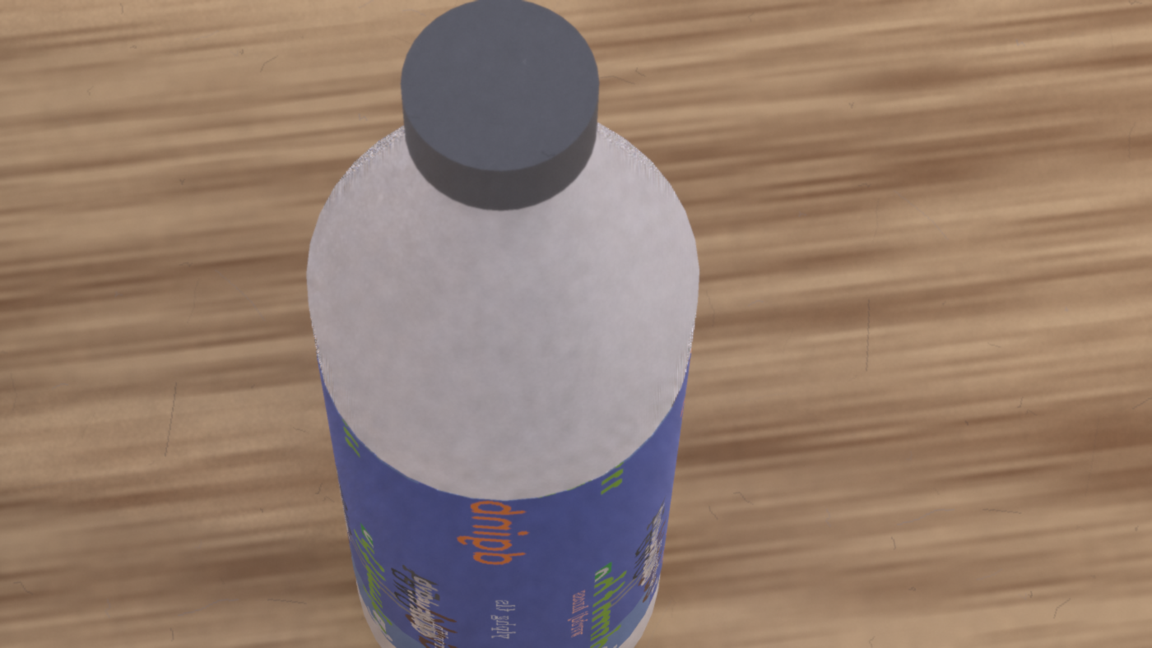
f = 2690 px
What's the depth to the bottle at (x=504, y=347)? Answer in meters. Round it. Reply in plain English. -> Close to 0.44 m.
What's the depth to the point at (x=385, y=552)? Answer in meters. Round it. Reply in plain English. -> Close to 0.52 m.
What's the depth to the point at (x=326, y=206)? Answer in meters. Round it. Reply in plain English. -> Close to 0.47 m.
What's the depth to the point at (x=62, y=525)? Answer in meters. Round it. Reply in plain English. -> Close to 0.60 m.
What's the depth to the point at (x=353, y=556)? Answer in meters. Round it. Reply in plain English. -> Close to 0.56 m.
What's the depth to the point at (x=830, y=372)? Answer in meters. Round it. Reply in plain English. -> Close to 0.62 m.
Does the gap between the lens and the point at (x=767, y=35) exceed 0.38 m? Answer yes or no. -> yes
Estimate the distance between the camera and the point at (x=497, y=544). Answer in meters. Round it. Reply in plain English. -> That's 0.49 m.
